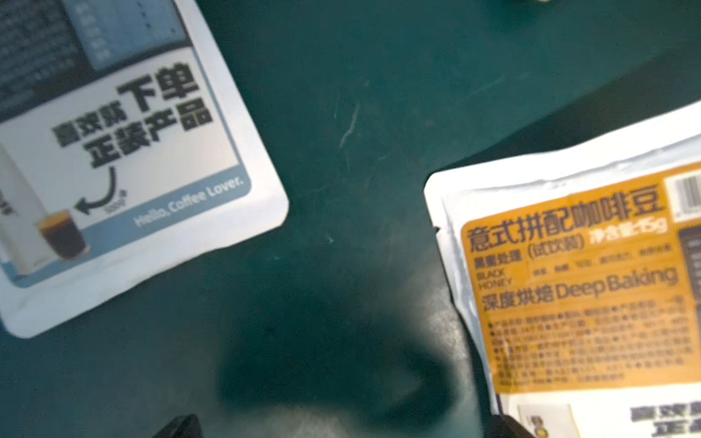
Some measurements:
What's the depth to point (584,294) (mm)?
The camera is separated from point (584,294) by 92 millimeters.
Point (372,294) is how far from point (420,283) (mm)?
The 3D distance between point (420,283) and point (372,294) comes to 17 millimeters.
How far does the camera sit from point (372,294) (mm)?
The camera is separated from point (372,294) by 102 millimeters.
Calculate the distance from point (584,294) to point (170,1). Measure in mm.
A string stretched from point (584,294) to point (170,1) would measure 144 millimeters.
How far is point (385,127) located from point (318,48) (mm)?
The distance separating point (385,127) and point (318,48) is roughly 30 millimeters.
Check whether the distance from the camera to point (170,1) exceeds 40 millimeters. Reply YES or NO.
YES
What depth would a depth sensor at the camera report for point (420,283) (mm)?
In camera coordinates, point (420,283) has a depth of 103 millimeters.
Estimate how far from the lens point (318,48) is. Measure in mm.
The estimated depth of point (318,48) from the camera is 95 millimeters.
